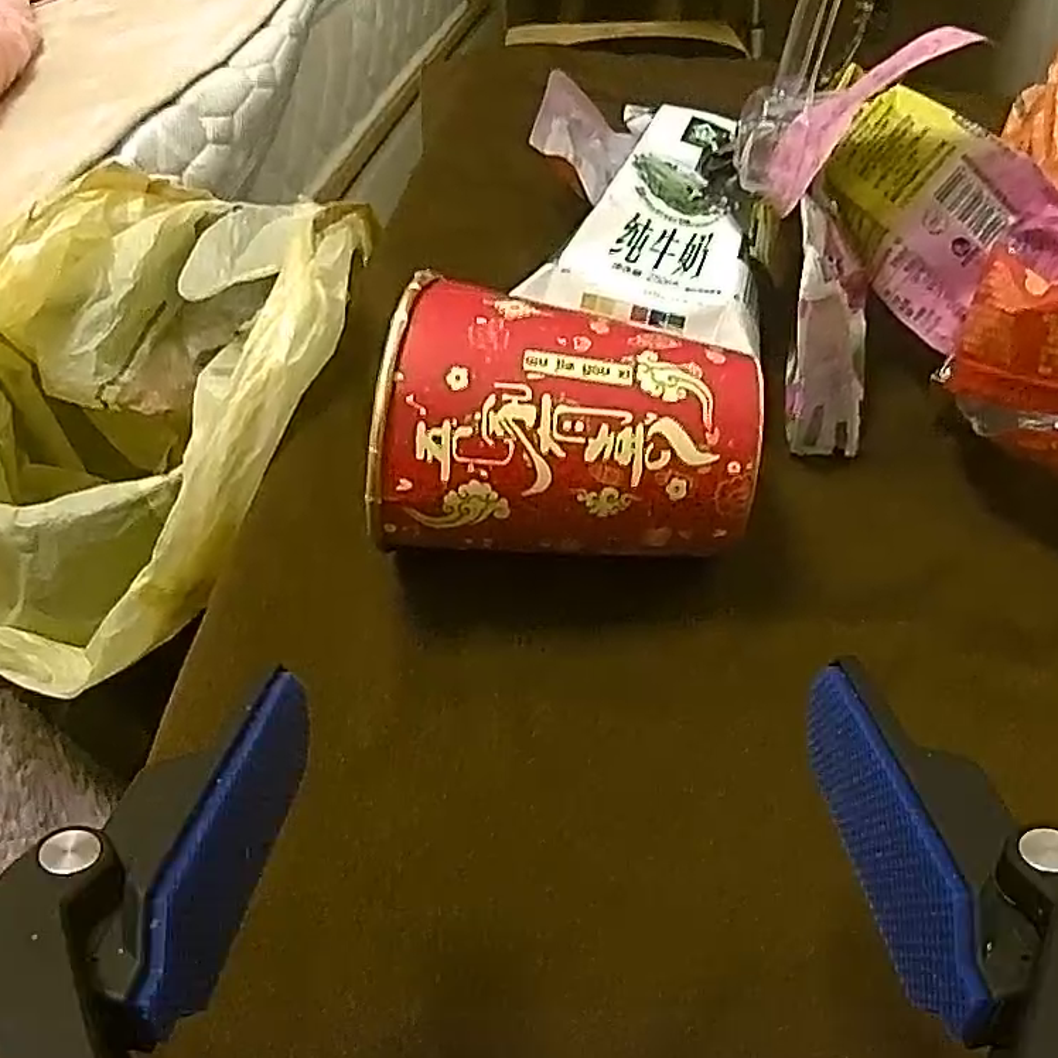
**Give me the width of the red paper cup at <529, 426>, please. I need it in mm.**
about 55 millimetres

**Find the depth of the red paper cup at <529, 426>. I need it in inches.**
about 7.3 inches

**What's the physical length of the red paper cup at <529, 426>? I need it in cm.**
about 8.4 centimetres

